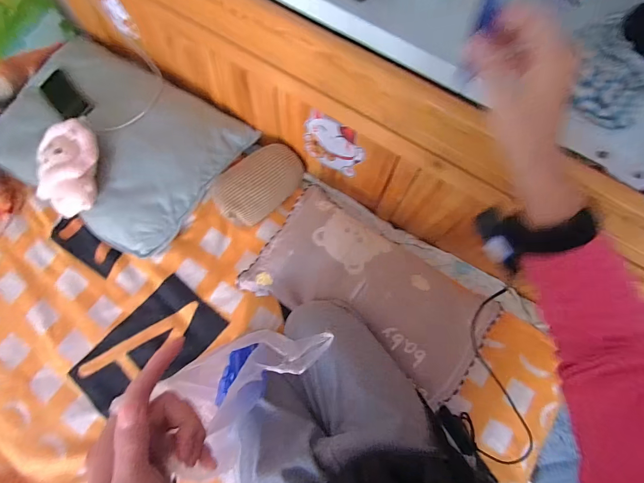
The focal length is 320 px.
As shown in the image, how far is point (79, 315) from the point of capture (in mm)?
744

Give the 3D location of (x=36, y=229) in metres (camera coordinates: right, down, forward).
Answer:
(-0.701, -0.029, 0.792)

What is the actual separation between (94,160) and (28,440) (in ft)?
1.980

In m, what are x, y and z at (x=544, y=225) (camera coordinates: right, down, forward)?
(0.203, -0.015, 0.295)

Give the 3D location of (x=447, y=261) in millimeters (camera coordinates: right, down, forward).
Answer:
(306, 49, 783)

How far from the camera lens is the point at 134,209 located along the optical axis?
714mm

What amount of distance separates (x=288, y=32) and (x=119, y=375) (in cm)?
77.9

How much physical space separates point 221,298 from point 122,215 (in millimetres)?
286

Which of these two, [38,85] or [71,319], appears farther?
[38,85]

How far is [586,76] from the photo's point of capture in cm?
39.3

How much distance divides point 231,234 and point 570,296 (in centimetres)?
67.9

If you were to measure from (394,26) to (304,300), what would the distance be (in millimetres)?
535

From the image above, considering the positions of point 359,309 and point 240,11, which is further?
point 359,309

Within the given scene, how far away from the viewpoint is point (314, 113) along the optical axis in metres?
0.647

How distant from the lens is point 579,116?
0.407 meters

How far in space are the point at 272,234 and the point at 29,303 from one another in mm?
579

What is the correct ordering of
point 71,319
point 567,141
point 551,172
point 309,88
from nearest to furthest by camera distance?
point 551,172, point 567,141, point 309,88, point 71,319

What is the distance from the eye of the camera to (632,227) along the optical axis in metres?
0.436

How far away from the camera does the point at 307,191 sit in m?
0.797

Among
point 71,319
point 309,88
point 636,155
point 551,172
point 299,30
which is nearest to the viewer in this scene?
point 551,172

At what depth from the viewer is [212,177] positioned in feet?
2.571

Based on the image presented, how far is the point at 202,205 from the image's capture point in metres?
0.806
